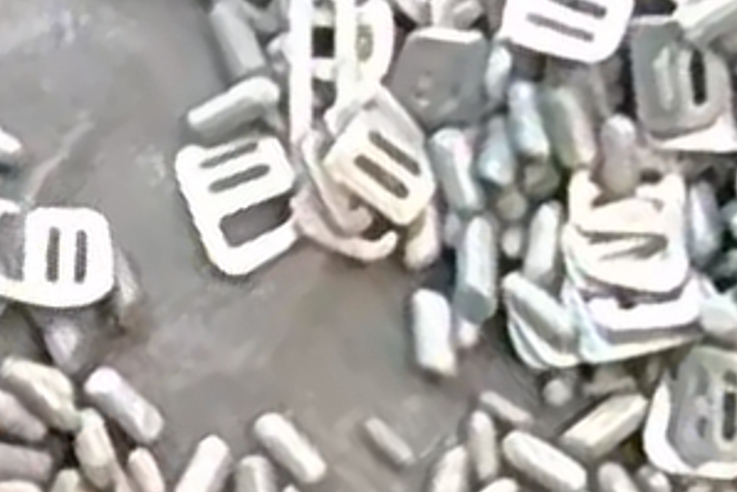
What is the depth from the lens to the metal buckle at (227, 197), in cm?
43.5
